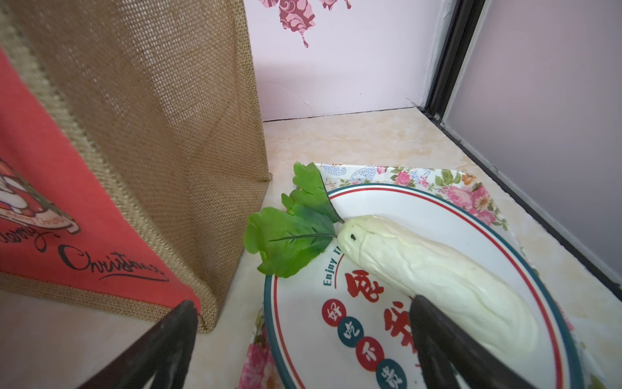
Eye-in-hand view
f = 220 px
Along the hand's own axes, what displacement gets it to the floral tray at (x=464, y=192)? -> It's 19.0cm right, 3.4cm down and 16.9cm forward in the gripper's frame.
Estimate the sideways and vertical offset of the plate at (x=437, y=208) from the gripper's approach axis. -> To center the plate at (x=437, y=208) on the tool axis, the gripper moves 13.7cm right and 3.2cm down.
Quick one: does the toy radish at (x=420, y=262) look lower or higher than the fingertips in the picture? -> In the picture, the toy radish at (x=420, y=262) appears higher than the fingertips.
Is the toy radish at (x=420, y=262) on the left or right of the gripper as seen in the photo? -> Right!
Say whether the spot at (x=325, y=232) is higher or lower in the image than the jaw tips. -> The spot at (x=325, y=232) is higher in the image.
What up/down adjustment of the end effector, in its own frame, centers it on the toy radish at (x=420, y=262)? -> In the gripper's frame, the vertical correction needed to align with the toy radish at (x=420, y=262) is 2.6cm down.
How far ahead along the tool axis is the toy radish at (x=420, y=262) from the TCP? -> Still 5.5cm.
